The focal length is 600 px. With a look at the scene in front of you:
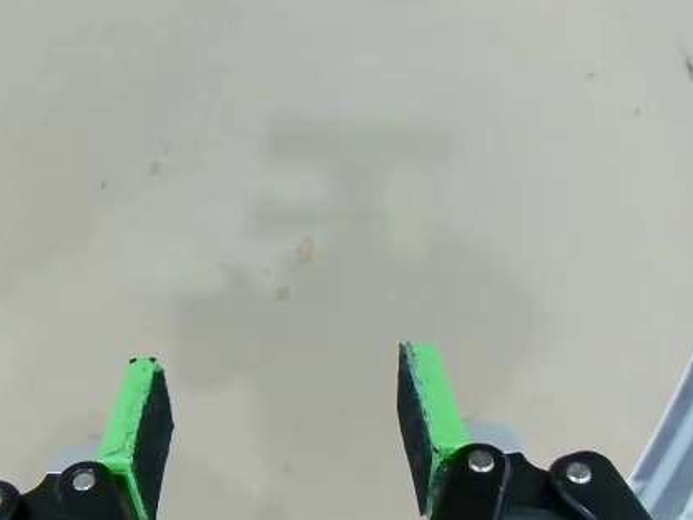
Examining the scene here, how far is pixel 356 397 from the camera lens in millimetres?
281

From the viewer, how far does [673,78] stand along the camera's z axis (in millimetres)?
274

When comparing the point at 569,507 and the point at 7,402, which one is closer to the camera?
the point at 569,507

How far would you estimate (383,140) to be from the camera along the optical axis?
26.6cm

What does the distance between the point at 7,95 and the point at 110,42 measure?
57 millimetres

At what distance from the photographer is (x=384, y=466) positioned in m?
0.287

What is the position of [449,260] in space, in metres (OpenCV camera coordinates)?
(0.048, 0.000, 0.276)

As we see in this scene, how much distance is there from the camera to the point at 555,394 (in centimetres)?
29.1

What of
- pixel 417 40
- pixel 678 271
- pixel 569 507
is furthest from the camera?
pixel 678 271

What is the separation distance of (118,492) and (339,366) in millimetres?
189

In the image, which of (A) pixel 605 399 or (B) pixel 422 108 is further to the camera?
(A) pixel 605 399

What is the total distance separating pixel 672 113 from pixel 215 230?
0.237m

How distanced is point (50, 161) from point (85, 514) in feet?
0.692

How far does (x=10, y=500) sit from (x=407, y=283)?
21.0cm

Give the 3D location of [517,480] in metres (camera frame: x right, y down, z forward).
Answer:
(0.032, 0.040, 0.102)

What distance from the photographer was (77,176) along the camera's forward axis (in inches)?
10.04

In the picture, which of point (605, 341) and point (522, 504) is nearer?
point (522, 504)

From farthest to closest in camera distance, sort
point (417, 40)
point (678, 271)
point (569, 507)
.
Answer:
1. point (678, 271)
2. point (417, 40)
3. point (569, 507)

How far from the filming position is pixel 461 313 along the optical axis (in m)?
0.280

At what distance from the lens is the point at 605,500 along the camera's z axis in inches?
3.57

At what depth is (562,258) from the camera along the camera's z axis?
0.922ft

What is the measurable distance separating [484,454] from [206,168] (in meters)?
0.195

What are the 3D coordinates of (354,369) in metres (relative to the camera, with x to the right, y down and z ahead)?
(0.004, 0.051, 0.279)
